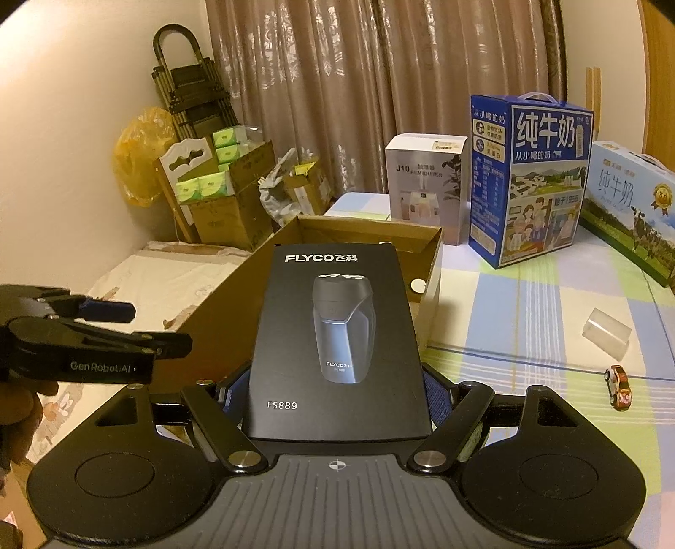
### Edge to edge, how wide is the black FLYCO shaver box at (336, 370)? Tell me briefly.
About 6.8 cm across.

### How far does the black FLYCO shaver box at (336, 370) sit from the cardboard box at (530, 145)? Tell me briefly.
Roughly 44.2 cm in a straight line.

